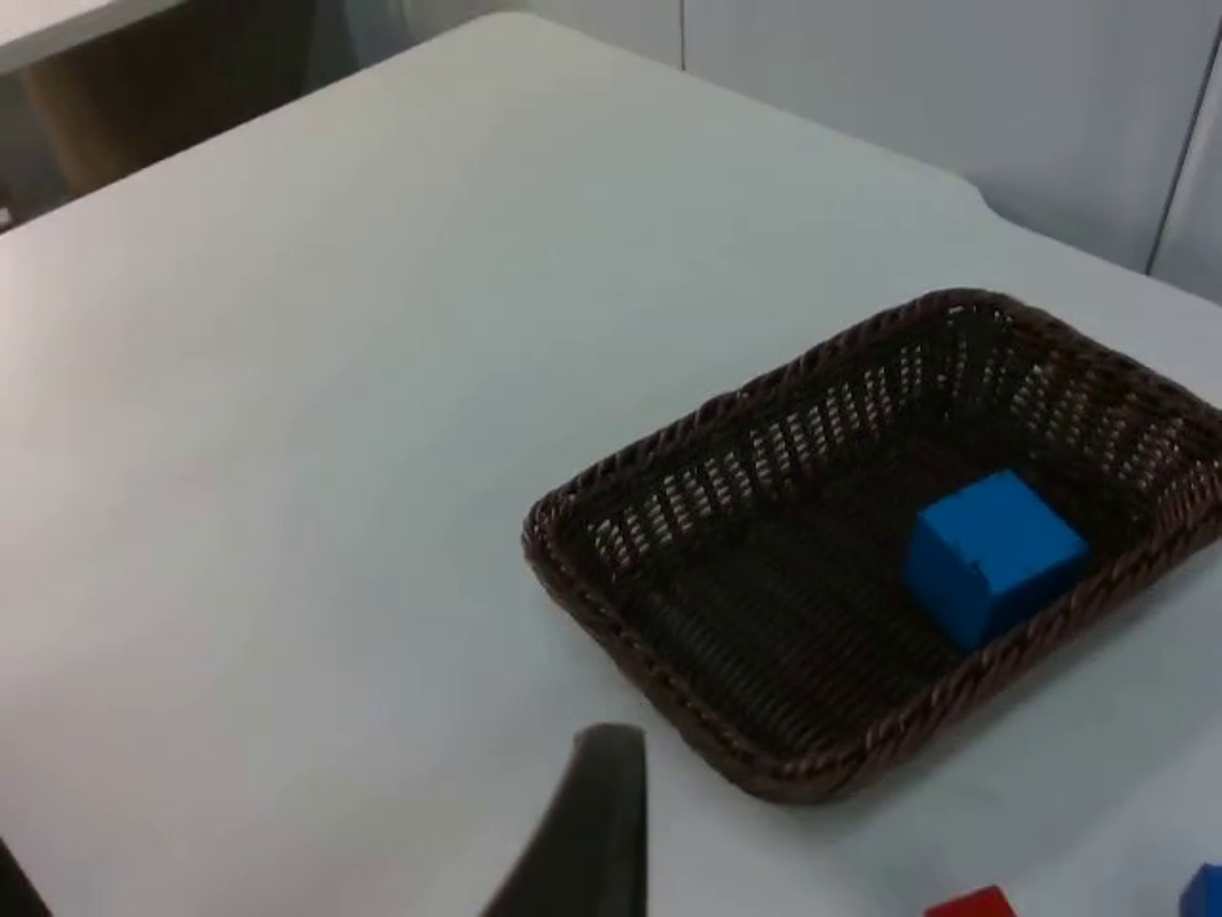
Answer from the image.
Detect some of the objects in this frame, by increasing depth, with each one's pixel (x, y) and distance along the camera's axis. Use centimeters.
1. blue cube: [984, 558]; 47.9 cm
2. brown wicker basket: [739, 560]; 55.8 cm

